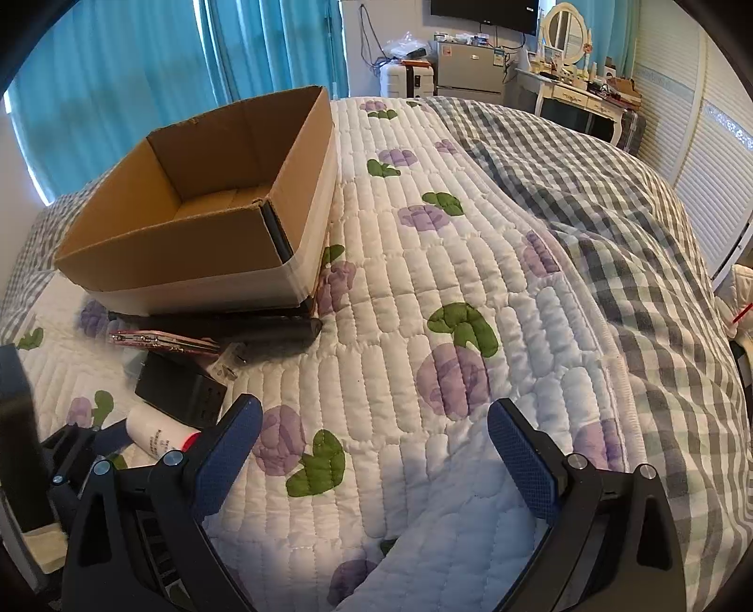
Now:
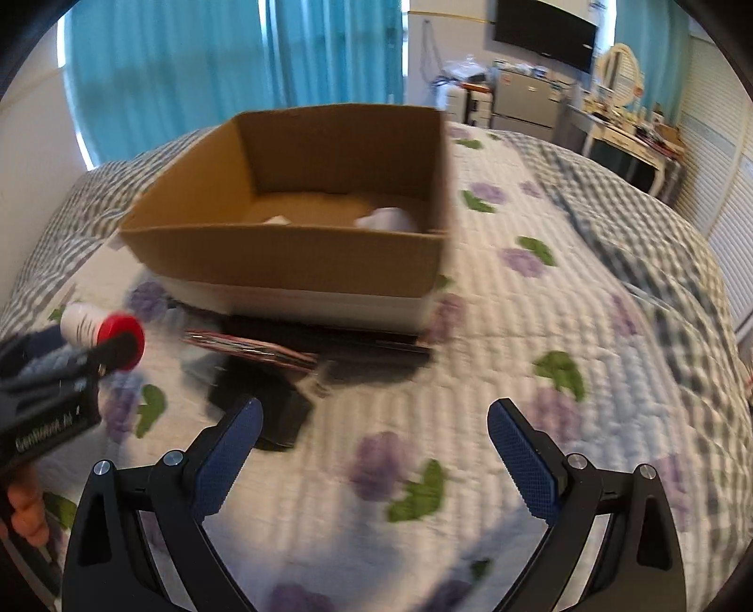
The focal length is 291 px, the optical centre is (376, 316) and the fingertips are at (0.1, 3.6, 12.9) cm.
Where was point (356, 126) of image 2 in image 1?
[249, 121]
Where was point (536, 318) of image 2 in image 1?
[432, 271]
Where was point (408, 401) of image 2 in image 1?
[299, 373]
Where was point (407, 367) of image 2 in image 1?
[299, 340]
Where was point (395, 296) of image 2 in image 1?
[263, 269]
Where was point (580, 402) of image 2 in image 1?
[488, 357]
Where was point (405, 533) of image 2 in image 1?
[309, 508]
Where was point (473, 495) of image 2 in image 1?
[373, 467]
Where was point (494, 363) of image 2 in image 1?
[383, 324]
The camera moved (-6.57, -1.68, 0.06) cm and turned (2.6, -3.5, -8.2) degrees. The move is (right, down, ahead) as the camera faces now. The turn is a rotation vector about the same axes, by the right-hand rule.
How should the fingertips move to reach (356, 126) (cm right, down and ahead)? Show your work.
In image 1: (249, 121)
Lens distortion: too large to triangulate
Depth ≈ 23.8 cm
Right of the camera ≈ -1.9 cm
Down from the camera ≈ -18.4 cm
From the fingertips = (right, down, depth) - fingertips = (-1.9, -18.4, 23.8) - (0.1, 3.6, 12.9) = (-2.0, -22.0, 10.9) cm
Between the fingers? no
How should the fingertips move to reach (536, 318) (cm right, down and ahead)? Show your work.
In image 1: (432, 271)
Lens distortion: too large to triangulate
Depth ≈ 19.1 cm
Right of the camera ≈ 11.8 cm
Down from the camera ≈ 0.2 cm
From the fingertips = (right, down, depth) - fingertips = (11.8, 0.2, 19.1) - (0.1, 3.6, 12.9) = (11.7, -3.4, 6.2) cm
Between the fingers? no
